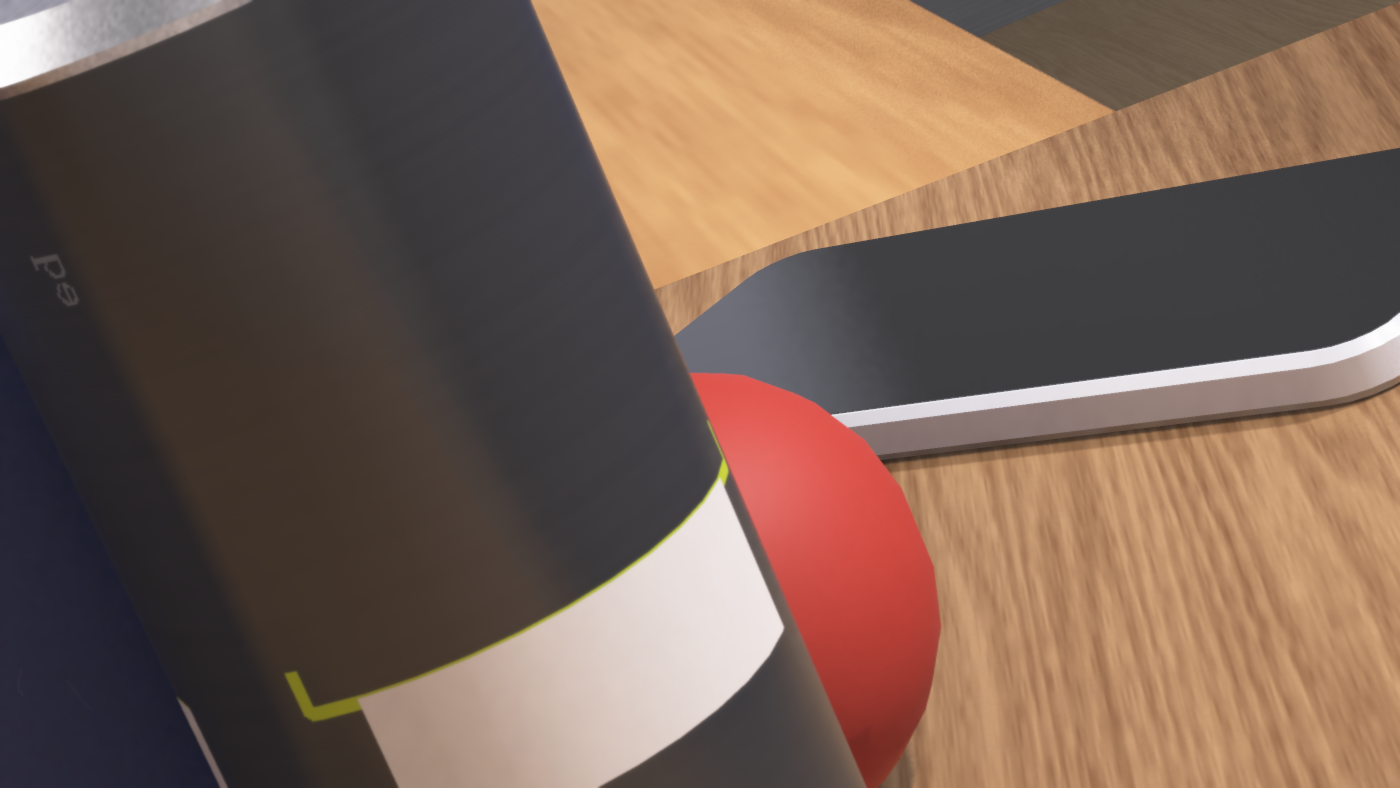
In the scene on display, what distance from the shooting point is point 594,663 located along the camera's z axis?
304 mm

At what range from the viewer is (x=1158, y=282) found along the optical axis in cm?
53.7

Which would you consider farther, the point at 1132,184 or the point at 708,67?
the point at 708,67

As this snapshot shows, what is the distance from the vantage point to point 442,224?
11.60 inches

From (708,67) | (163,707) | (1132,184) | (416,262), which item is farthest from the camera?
(708,67)

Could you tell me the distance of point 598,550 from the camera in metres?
0.303

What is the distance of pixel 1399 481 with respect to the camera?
0.453m

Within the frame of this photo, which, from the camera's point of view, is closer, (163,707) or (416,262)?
(416,262)

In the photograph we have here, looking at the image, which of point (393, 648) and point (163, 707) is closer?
point (393, 648)

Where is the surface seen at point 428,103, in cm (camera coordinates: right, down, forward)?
(-2.2, -2.3, 29.4)

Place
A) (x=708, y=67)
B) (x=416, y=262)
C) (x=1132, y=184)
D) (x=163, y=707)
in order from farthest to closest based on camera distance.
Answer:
1. (x=708, y=67)
2. (x=1132, y=184)
3. (x=163, y=707)
4. (x=416, y=262)

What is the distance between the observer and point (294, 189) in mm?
289

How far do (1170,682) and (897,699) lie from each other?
37mm

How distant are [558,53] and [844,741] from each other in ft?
2.050

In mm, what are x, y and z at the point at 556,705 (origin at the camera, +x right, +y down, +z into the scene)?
(-12, 26, 303)

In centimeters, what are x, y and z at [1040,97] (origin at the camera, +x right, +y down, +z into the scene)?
(6.6, -5.7, 70.6)

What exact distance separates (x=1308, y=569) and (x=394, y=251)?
17.9 cm

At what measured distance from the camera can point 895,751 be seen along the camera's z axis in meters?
0.412

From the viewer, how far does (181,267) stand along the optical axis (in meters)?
0.291

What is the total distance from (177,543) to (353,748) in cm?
2.2

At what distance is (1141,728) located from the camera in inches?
16.37

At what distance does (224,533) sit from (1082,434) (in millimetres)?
233

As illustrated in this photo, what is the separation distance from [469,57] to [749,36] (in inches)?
22.61
